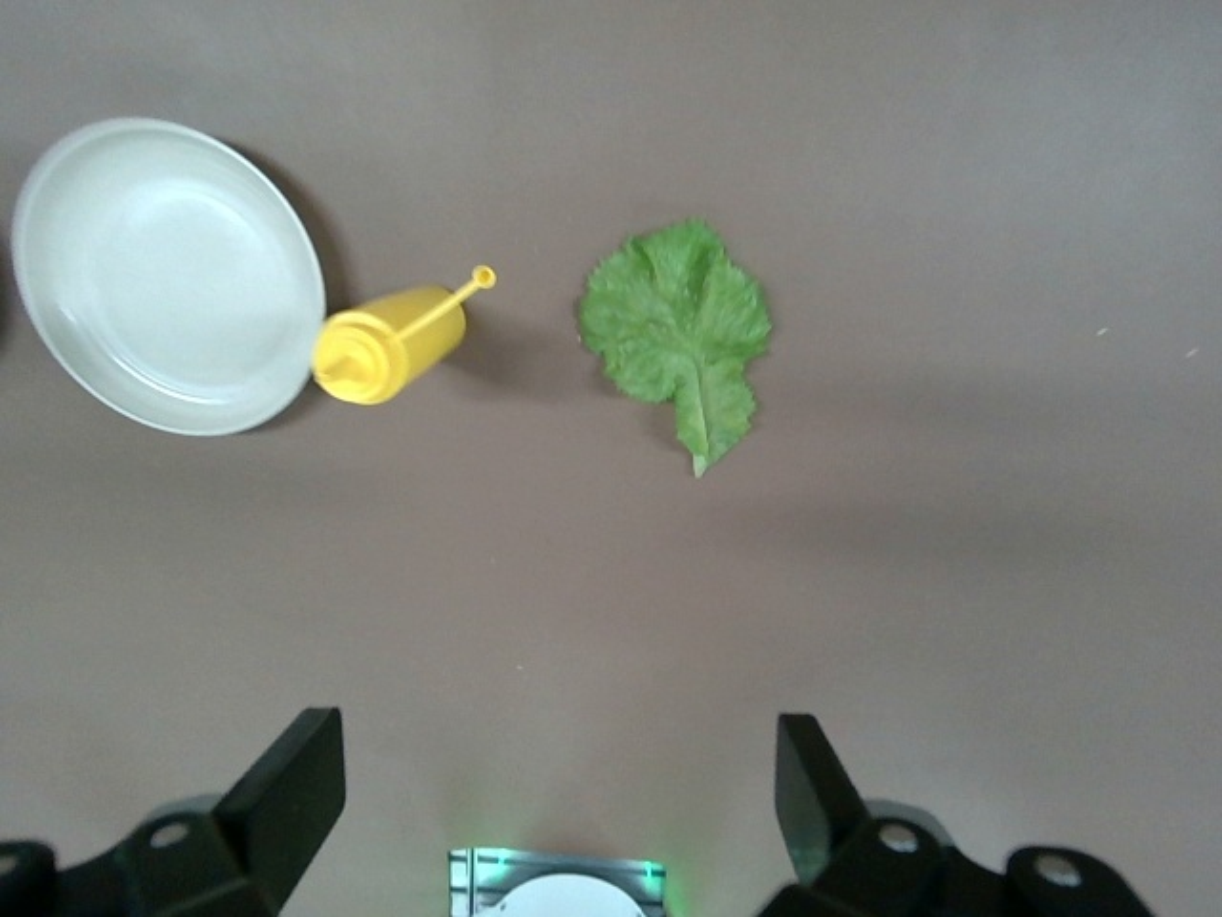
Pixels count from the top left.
[request] Estimate the lettuce leaf's real width, not how big it looks in the image.
(1) 14.0 cm (2) 22.1 cm
[reply] 1
[request] For the lettuce leaf and the yellow squeeze bottle, whose distance to the camera is larger?
(1) the lettuce leaf (2) the yellow squeeze bottle
[reply] 1
[request] Judging from the image, how far is the lettuce leaf at (673,316) from the yellow squeeze bottle at (375,344)?
(1) 3.5 cm (2) 20.2 cm (3) 6.3 cm (4) 11.3 cm
[reply] 2
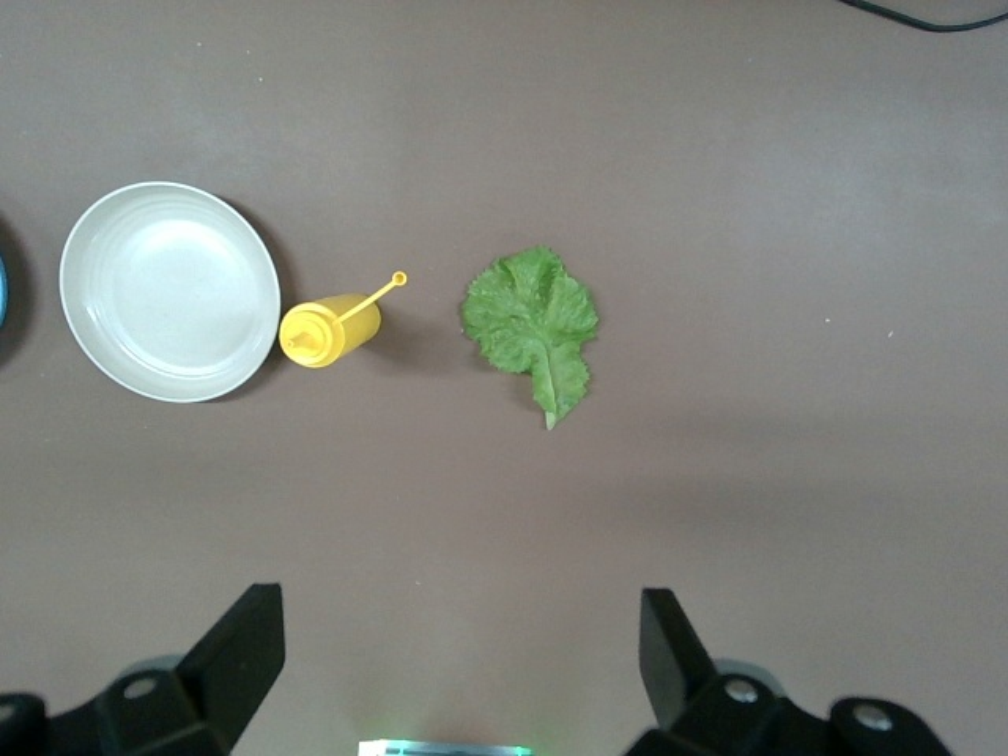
[request] Estimate the green lettuce leaf's real width, not how big it looks in the image.
(1) 14.2 cm (2) 43.8 cm (3) 8.1 cm (4) 25.0 cm
[reply] 1
[request] For the green lettuce leaf and the yellow squeeze bottle, whose distance to the camera is larger?
(1) the yellow squeeze bottle (2) the green lettuce leaf
[reply] 2
[request] Judging from the image, how far is the green lettuce leaf at (529,315) from the yellow squeeze bottle at (323,329)?
(1) 20.5 cm (2) 14.2 cm
[reply] 1
